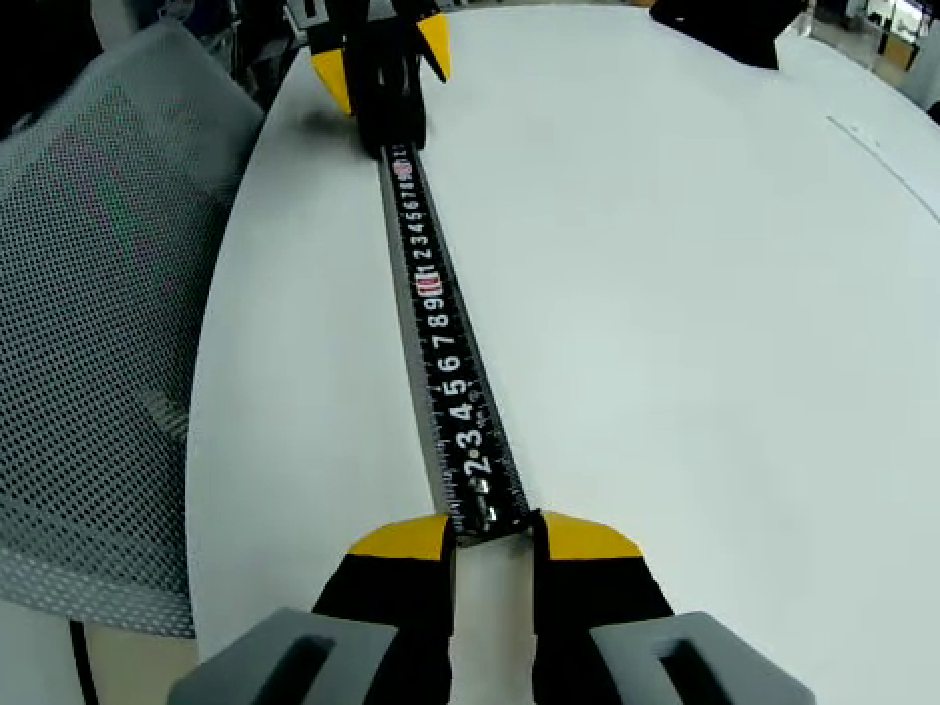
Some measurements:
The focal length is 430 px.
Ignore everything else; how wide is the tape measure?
2.6 cm
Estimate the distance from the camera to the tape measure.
13.4 cm
